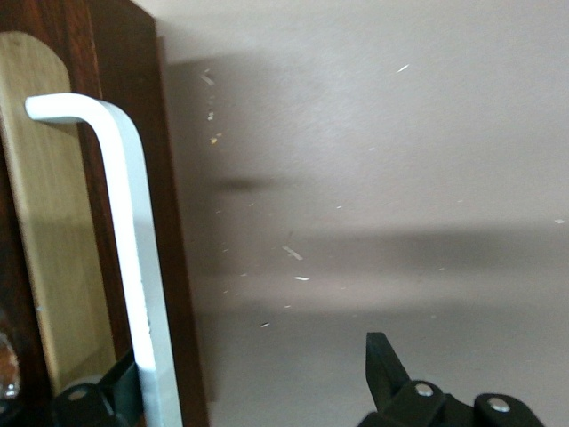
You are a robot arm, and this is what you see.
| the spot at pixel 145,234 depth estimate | 12 centimetres |
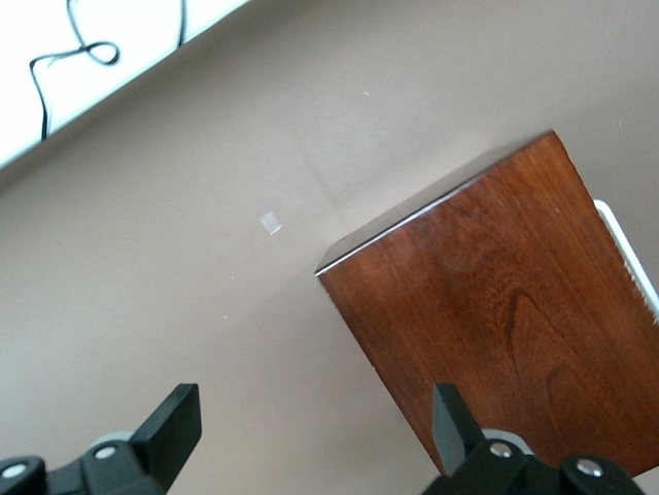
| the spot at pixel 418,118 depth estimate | 56 centimetres |
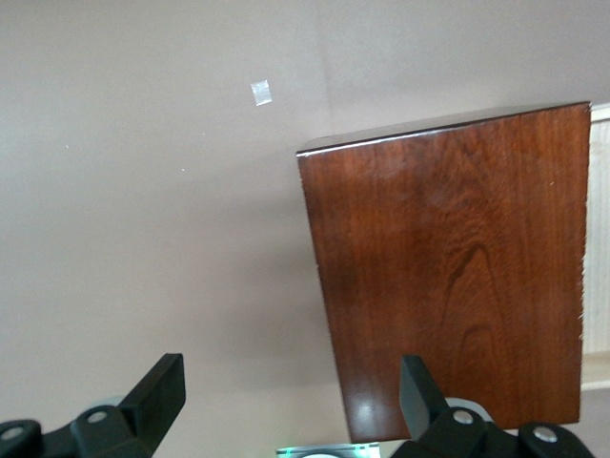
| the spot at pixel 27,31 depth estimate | 52 centimetres |
